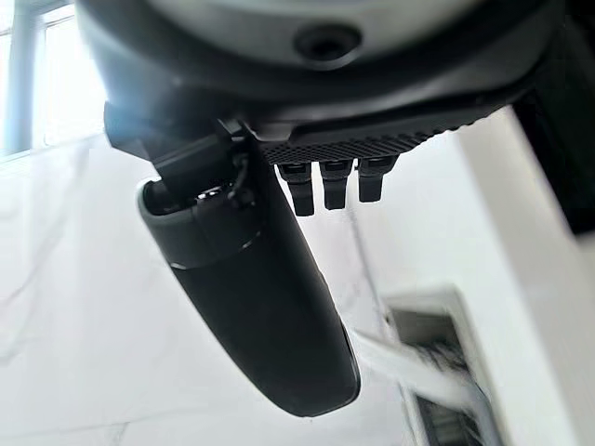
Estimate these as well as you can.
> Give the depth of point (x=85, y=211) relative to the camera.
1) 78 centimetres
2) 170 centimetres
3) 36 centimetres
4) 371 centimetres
1) 78 centimetres
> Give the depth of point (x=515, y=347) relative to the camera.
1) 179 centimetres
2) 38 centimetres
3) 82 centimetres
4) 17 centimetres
4) 17 centimetres
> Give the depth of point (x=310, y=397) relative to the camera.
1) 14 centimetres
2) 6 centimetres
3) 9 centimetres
3) 9 centimetres
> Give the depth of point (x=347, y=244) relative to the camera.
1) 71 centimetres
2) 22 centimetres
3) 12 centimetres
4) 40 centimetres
1) 71 centimetres
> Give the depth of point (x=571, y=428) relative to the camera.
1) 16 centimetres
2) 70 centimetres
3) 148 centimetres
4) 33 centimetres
1) 16 centimetres
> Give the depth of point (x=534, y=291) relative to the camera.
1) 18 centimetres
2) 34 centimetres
1) 18 centimetres
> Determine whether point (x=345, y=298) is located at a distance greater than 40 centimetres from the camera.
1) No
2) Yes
2) Yes
